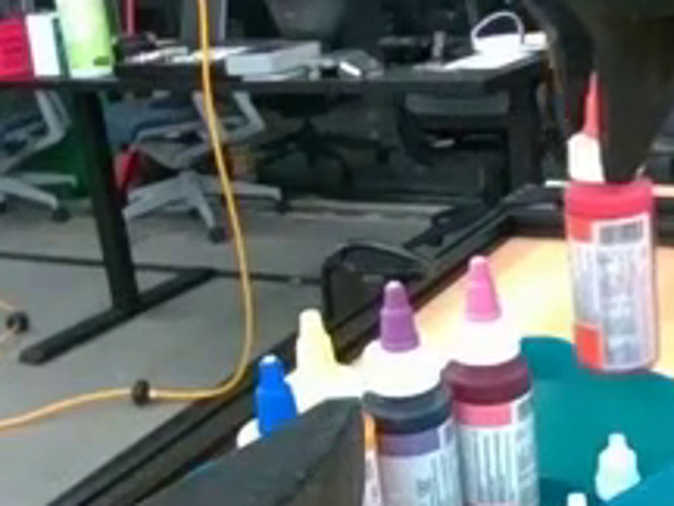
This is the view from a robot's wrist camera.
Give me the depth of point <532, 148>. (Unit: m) Roughly 2.458 m.
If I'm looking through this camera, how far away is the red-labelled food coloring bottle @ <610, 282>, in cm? It's about 38.2 cm away.
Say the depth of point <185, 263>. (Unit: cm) That's 365.3 cm.
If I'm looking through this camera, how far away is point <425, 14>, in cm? 267.4 cm from the camera.
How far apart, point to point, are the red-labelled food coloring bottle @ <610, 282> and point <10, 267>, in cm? My estimate is 377.5 cm.
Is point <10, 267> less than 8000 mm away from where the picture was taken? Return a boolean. True
